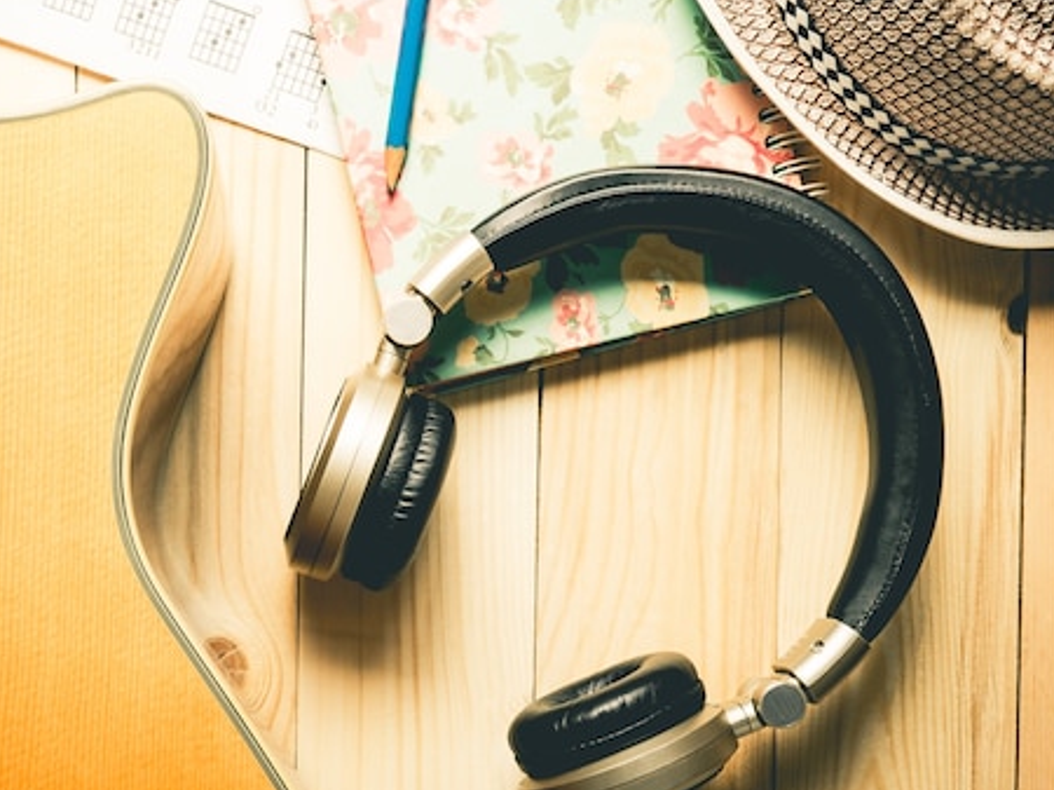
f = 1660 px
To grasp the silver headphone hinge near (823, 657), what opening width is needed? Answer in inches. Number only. 0.8
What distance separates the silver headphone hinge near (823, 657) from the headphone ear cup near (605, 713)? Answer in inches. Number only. 2.5
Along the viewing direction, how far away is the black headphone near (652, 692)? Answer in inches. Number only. 17.6
